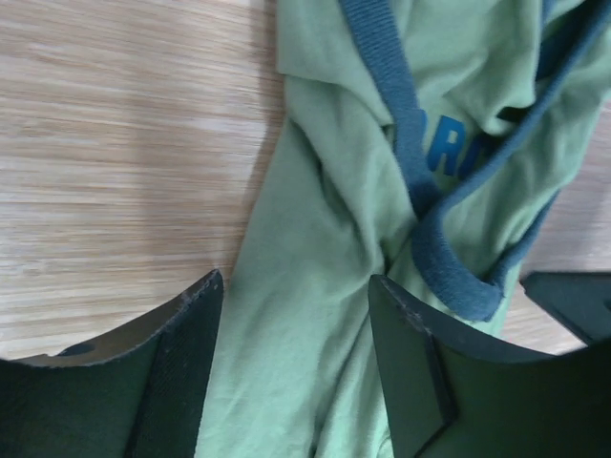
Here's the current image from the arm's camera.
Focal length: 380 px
estimated depth of pixel column 327, row 115 ... 137 mm
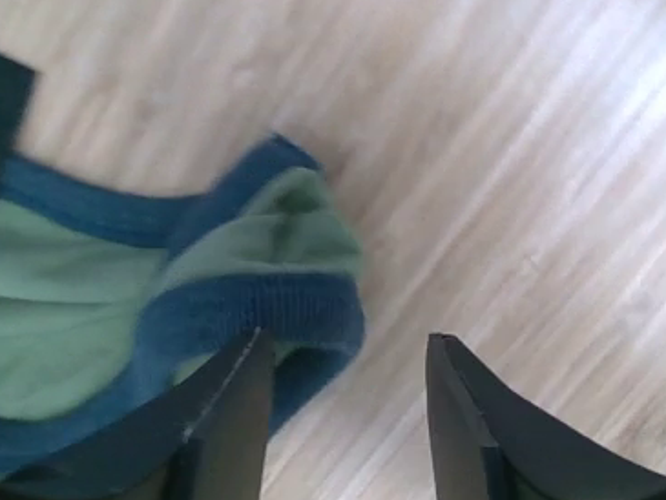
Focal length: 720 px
estimated depth of pixel column 159, row 338 ... 168 mm
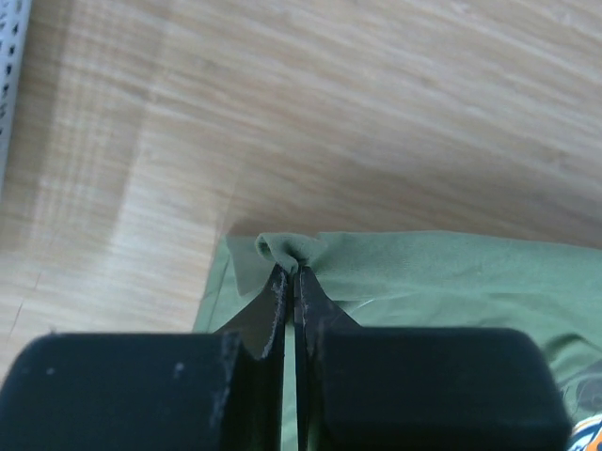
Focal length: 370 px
estimated depth of pixel column 368, row 227 ... 245 mm
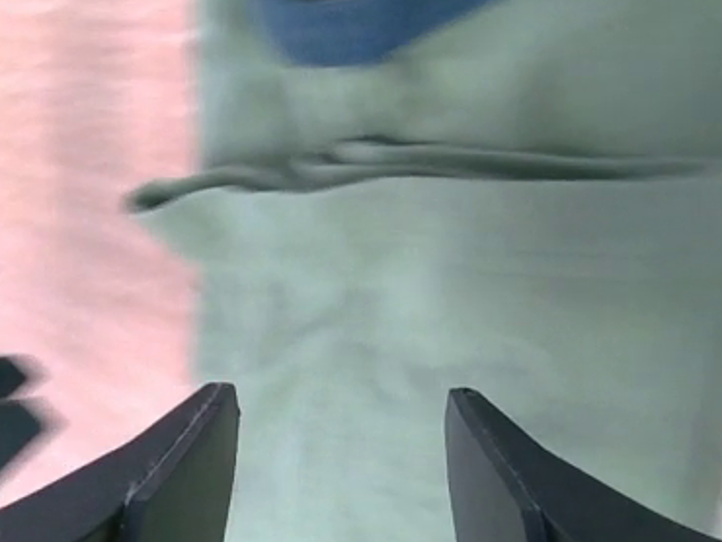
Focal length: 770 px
estimated depth of pixel column 646, row 266 ... 189 mm
